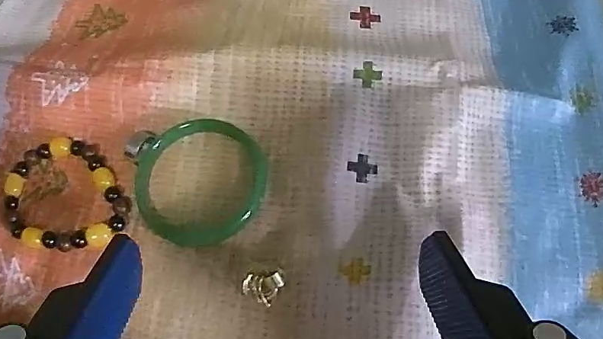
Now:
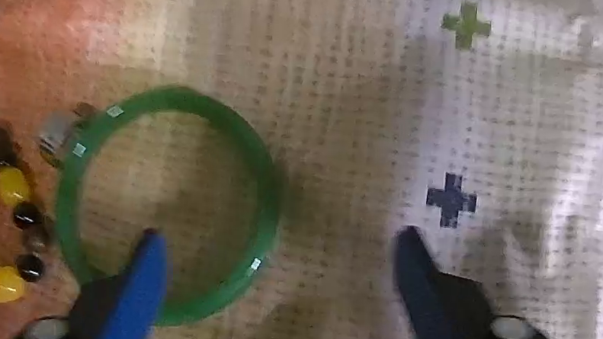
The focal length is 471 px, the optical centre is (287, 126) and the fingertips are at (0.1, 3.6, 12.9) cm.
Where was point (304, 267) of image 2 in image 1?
[281, 208]
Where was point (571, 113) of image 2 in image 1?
[432, 116]
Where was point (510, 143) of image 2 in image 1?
[396, 136]
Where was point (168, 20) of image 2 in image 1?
[199, 82]
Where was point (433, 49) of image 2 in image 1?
[348, 89]
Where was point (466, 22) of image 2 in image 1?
[367, 73]
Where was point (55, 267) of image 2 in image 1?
[132, 222]
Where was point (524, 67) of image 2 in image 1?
[403, 94]
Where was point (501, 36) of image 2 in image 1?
[389, 78]
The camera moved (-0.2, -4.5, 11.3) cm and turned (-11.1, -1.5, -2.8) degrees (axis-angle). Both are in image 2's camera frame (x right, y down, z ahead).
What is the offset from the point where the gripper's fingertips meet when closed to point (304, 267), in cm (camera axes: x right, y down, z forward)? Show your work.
Match in image 1: (281, 208)
Lens distortion: small
Without the rotation = (281, 208) rotated by (11.1, 1.5, 2.8) degrees = (292, 116)
Shift in y = 116 − 267 = -151 px
Pixels from centre = 116 − 126 = -10 px
Depth = (focal length × move down − pixels from centre × move ahead) / shift = (471 × (-4.5) − (-10) × 11.3) / (-151) = (-2119.5 − (-113)) / (-151) = -2006.5 / (-151) = 13.3 cm
Right of the camera = (x − centre x) × depth / focal length = (304 − 287) × 13.3 / 471 = 0.5 cm
Down from the camera = (y − centre y) × depth / focal length = (267 − 126) × 13.3 / 471 = 4.0 cm
Offset = (right, down, depth) − fingertips = (0.5, 4.0, 13.3) − (0.1, 3.6, 12.9) = (0.4, 0.4, 0.4) cm
Between the fingers? yes
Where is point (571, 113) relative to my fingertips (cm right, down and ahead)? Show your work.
Match in image 1: (432, 116)
Lens distortion: too large to triangulate
Depth ≈ 13.1 cm
Right of the camera ≈ 9.1 cm
Down from the camera ≈ -0.4 cm
Offset = (right, down, depth) − fingertips = (9.1, -0.4, 13.1) − (0.1, 3.6, 12.9) = (9.0, -4.0, 0.2) cm
Between the fingers? no
